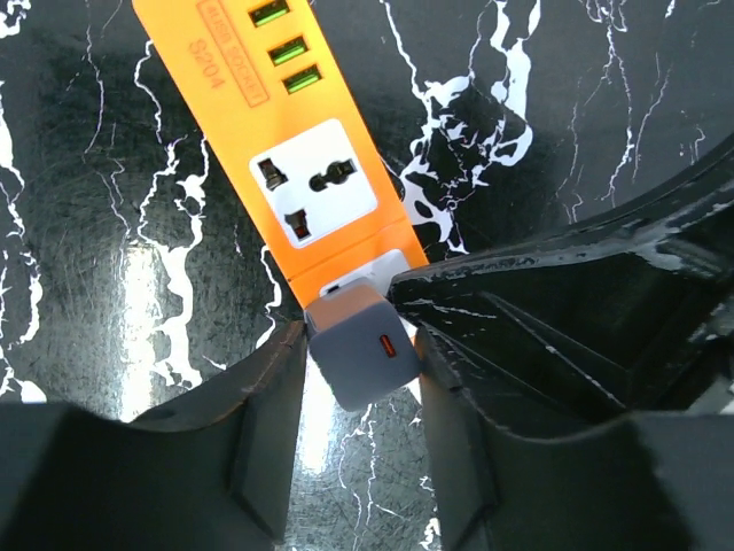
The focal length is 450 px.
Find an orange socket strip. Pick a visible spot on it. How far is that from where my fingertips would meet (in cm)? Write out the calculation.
Where the fingertips would meet: pixel (362, 337), depth ≈ 14.9 cm
Orange socket strip: pixel (254, 69), depth ≈ 13.9 cm
Ahead = object depth − fingertip depth = 13.9 − 14.9 = -1.0 cm
Right of the fingertips ≈ -3.4 cm
Down from the fingertips ≈ -8.5 cm
Distance = √(ahead² + right² + down²) = √((-1.0)² + (-3.4)² + (-8.5)²) = 9.2 cm
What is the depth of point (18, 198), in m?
0.161
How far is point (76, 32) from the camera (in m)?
0.155
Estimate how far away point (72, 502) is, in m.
0.033
